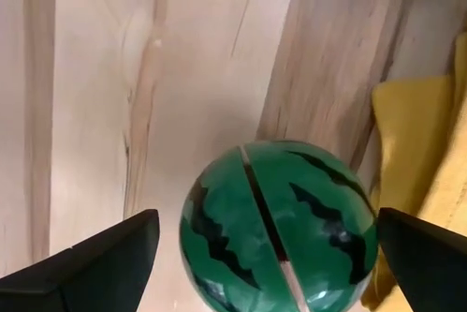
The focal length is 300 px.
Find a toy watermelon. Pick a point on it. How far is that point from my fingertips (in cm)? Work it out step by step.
Where the fingertips would meet: pixel (273, 221), depth ≈ 10.9 cm
Toy watermelon: pixel (280, 233), depth ≈ 7.5 cm
Ahead = object depth − fingertip depth = 7.5 − 10.9 = -3.4 cm
Right of the fingertips ≈ -0.2 cm
Down from the fingertips ≈ -0.3 cm
Distance = √(ahead² + right² + down²) = √((-3.4)² + (-0.2)² + (-0.3)²) = 3.4 cm
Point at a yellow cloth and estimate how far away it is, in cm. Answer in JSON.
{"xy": [462, 141], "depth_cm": 10.3}
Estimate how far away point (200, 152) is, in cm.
12.2
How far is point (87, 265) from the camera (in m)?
0.07
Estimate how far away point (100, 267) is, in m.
0.07
